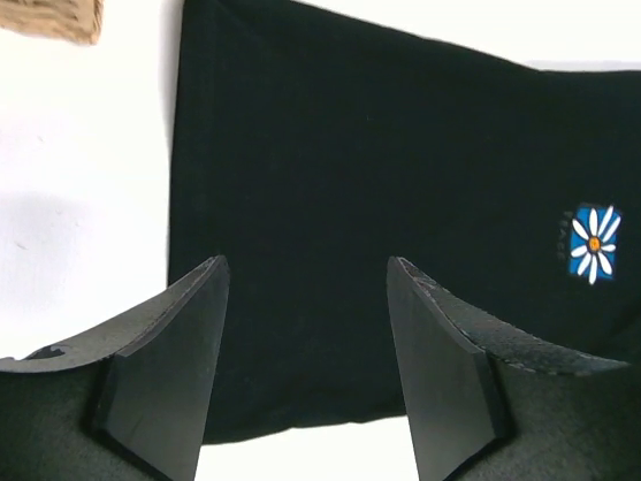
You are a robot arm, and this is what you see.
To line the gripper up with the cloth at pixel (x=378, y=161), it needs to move 5.6 cm right.
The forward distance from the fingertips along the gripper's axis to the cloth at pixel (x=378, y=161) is 18.6 cm.
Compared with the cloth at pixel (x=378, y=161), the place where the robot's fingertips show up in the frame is lower.
